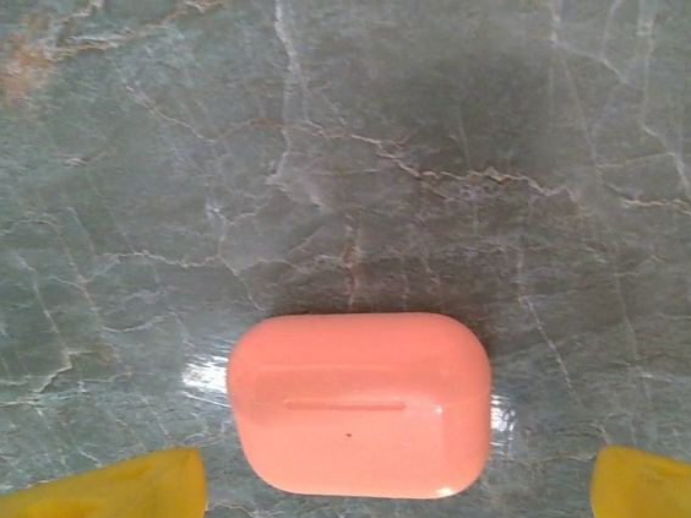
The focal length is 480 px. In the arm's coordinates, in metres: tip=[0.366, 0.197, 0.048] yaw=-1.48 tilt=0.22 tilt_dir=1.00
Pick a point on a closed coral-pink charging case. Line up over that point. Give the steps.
Closed coral-pink charging case: pixel (360, 402)
Spot straight below the gripper: (404, 443)
Gap right in the picture ≈ -0.009 m
Gap up in the picture ≈ 0.009 m
Picture right, in the arm's axes = (cos(yaw), sin(yaw)) = (cos(-1.48), sin(-1.48)) = (0.091, -0.996)
Picture up, in the arm's axes = (-sin(yaw), cos(yaw)) = (0.996, 0.091)
Move = gap right · picture right + gap up · picture up = -0.009 · (0.091, -0.996) + 0.009 · (0.996, 0.091) = (0.008, 0.010) m
Goal = tip + move = (0.366, 0.197) + (0.008, 0.010) = (0.374, 0.207) m
Distance to move = √(0.008² + 0.010²) = 0.013 m
Lined up to begin with (within 0.02 m)? 0.013 < 0.02, so yes
